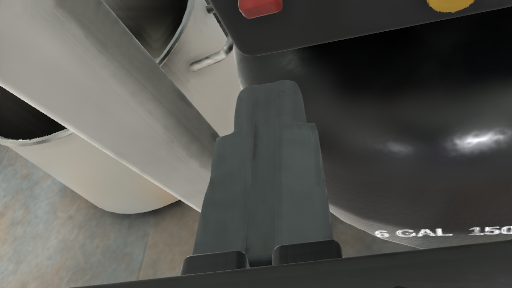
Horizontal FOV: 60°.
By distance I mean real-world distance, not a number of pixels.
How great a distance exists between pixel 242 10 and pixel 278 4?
0.48 inches

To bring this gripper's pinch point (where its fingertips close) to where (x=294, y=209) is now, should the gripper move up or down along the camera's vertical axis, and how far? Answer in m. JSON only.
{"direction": "down", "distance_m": 0.022}

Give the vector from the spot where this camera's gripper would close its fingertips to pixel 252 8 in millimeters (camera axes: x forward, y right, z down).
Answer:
(-5, -8, -36)

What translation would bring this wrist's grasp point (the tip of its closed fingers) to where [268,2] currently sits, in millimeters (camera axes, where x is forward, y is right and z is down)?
(-8, -2, -37)

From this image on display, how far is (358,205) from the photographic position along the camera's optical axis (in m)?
0.26

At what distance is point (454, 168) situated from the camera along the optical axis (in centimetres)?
20.9

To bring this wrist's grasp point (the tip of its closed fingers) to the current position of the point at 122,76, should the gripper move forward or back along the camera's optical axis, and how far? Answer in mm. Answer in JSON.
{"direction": "forward", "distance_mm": 28}

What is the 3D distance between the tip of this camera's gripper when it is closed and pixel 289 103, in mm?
24

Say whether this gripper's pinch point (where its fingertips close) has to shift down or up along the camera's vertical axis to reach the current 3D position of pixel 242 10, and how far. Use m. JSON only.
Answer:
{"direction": "up", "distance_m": 0.036}

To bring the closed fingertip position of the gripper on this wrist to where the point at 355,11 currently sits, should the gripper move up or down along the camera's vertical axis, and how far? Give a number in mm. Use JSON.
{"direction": "up", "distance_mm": 42}

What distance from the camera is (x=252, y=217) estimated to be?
0.305ft

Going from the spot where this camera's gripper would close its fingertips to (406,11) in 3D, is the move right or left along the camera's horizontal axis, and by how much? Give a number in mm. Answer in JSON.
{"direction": "right", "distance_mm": 50}

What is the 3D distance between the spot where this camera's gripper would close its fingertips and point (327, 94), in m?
0.09

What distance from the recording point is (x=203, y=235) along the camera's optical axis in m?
0.09

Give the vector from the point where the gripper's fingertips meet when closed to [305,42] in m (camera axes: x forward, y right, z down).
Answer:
(0.034, 0.014, -0.034)

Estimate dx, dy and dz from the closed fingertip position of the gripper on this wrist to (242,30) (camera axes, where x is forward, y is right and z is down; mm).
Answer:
(33, -12, -39)

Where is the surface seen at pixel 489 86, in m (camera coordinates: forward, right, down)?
(0.200, 0.104, -0.026)

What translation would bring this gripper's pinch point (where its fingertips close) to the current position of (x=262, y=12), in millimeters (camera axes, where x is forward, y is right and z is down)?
(-4, -4, -35)
